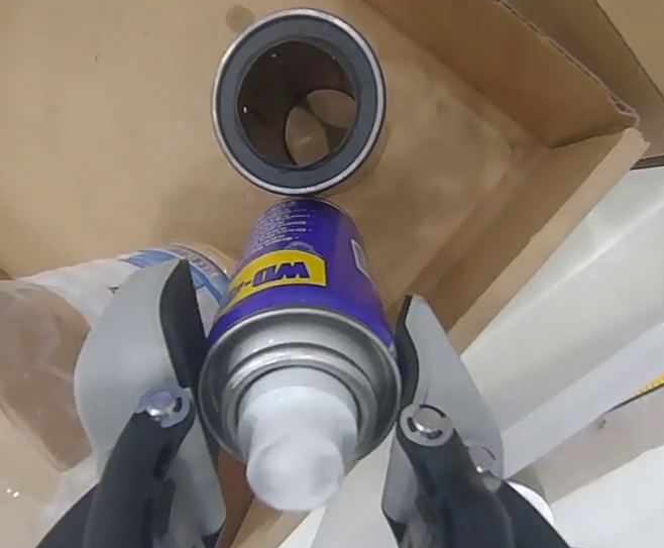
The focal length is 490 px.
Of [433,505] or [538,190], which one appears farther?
[538,190]

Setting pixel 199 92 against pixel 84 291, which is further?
pixel 199 92

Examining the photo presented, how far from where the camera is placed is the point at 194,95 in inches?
8.33

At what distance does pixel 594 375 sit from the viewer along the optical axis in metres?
0.12

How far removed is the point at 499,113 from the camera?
7.94 inches

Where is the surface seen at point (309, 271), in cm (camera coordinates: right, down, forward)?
(-0.5, 0.0, 11.6)

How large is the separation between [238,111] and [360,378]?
0.09 meters

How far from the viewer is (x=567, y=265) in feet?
0.68

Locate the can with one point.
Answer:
(299, 269)

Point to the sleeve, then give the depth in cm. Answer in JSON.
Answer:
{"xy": [372, 97], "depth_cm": 13.8}

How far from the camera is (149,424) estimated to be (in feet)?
0.29

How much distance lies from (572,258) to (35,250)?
25.0 cm

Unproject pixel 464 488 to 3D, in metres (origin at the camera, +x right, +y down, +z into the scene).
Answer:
(0.022, 0.036, 0.081)

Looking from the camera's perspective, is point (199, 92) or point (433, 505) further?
point (199, 92)

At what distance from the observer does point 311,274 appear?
0.12 metres

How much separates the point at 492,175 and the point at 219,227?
120 millimetres

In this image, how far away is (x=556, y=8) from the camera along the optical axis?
155 mm

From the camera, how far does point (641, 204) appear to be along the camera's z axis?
0.20 meters

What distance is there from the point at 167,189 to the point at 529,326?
172 mm
